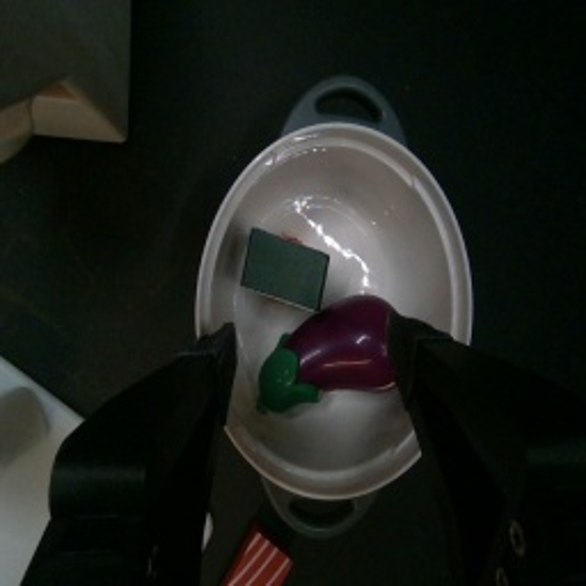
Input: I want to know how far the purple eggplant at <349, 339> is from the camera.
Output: 6.1 inches or so.
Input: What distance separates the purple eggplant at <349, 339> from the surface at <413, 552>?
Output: Roughly 4.5 inches in a straight line.
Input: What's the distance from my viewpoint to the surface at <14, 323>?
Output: Looks like 6.9 inches.
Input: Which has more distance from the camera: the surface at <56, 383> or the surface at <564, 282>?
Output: That would be the surface at <564, 282>.
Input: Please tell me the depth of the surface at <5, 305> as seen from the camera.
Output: The surface at <5, 305> sits about 6.9 inches away.
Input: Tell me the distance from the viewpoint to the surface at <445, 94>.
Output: Looks like 7.7 inches.
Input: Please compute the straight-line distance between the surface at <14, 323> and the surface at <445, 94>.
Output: Best guess: 9.4 inches.
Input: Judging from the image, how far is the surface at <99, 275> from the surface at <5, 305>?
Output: Close to 1.8 inches.
